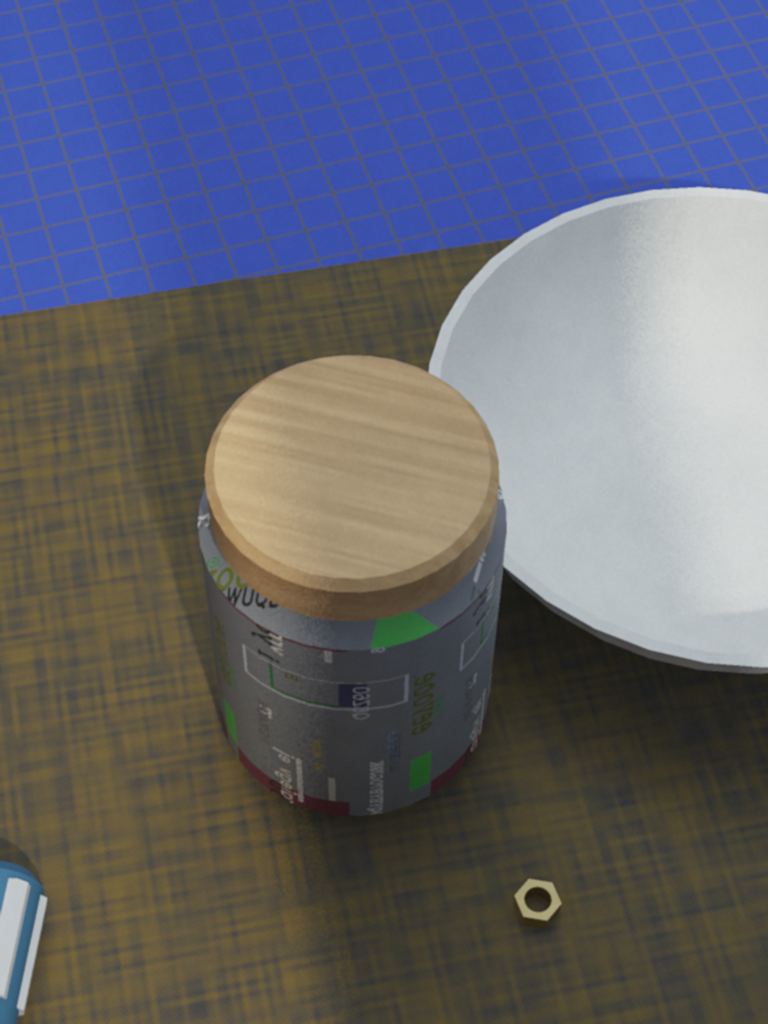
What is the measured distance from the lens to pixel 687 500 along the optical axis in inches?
20.23

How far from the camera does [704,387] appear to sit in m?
0.54

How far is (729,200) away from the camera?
524 mm

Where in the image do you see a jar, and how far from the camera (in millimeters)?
[353,581], 380 millimeters

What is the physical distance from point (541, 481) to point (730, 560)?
0.179ft

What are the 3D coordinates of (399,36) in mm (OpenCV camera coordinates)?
(5, -158, 628)

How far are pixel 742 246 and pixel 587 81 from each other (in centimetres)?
11.4

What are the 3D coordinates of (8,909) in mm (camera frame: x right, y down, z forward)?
(-84, 89, 427)

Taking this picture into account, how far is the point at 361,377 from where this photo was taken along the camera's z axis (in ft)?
1.34

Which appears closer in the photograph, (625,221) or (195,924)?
(195,924)

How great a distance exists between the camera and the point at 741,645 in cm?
47.8

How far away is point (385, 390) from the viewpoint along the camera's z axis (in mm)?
408

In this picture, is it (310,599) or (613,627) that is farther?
(613,627)

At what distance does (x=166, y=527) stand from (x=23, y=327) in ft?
0.28

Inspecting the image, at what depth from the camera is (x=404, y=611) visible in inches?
15.37

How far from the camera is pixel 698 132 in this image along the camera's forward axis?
604 millimetres

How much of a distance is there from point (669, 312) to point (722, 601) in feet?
0.30

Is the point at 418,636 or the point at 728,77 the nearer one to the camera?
the point at 418,636
